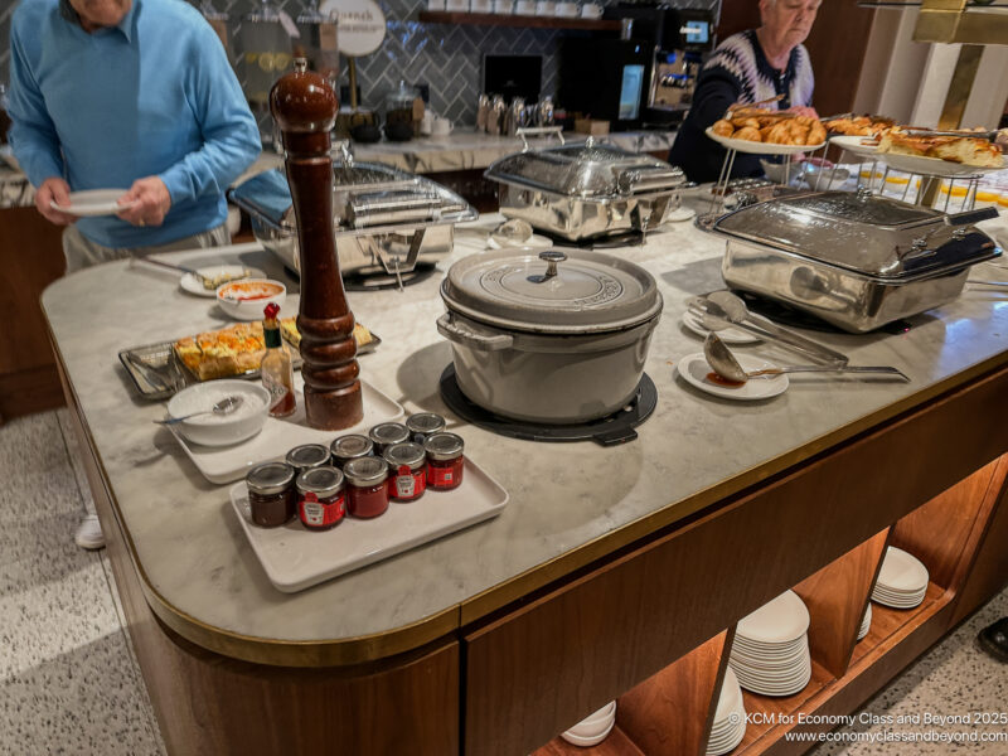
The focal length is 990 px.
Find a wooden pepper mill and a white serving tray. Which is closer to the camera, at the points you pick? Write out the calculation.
Wooden pepper mill: pixel (318, 252), depth ≈ 102.8 cm
White serving tray: pixel (367, 536), depth ≈ 93.1 cm
Comparison: 93.1 < 102.8
Closer to the camera: white serving tray
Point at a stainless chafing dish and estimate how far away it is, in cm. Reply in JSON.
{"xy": [362, 218], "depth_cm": 144.1}
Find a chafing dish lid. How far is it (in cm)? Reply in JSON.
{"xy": [861, 234], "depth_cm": 136.2}
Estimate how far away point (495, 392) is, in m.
1.101
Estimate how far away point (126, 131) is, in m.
1.905
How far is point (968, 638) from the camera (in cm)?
193.5
